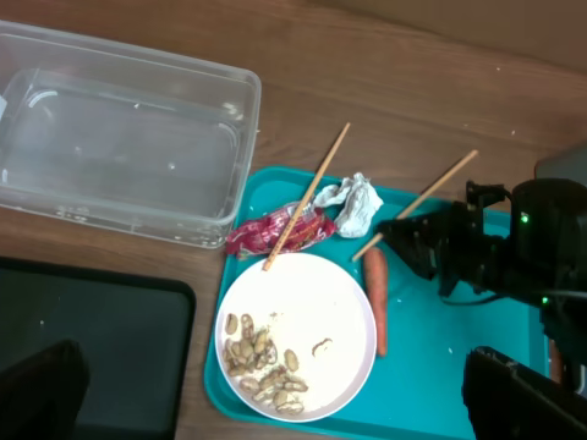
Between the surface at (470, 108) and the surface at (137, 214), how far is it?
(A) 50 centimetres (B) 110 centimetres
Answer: A
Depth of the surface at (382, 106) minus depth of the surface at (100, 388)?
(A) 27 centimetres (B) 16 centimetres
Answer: B
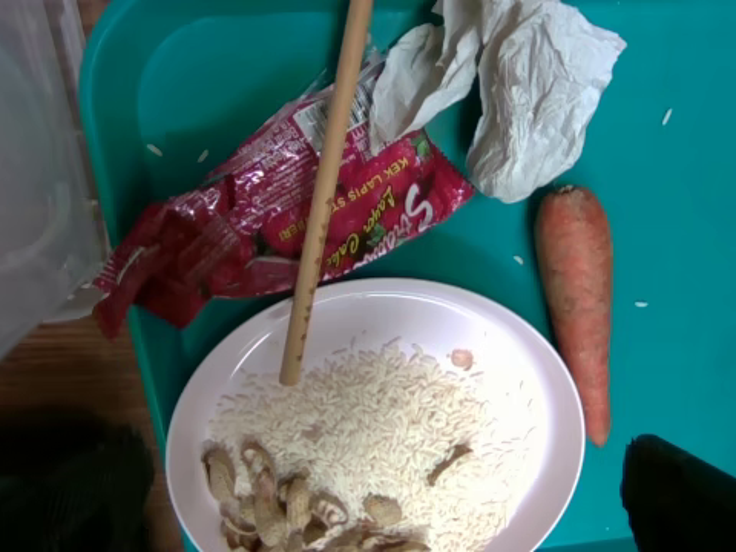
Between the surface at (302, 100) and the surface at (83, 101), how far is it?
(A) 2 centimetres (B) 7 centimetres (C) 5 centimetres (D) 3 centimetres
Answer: B
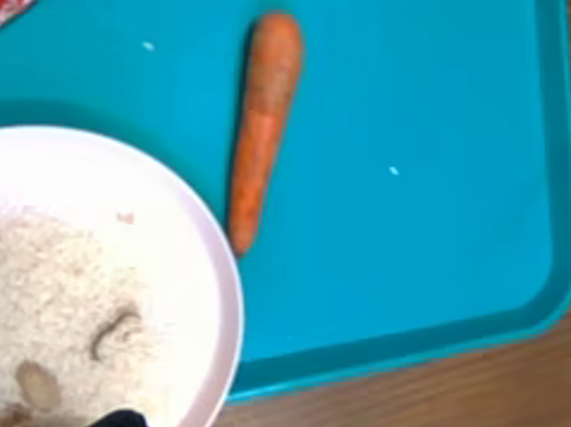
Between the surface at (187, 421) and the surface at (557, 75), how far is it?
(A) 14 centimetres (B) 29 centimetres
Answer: B
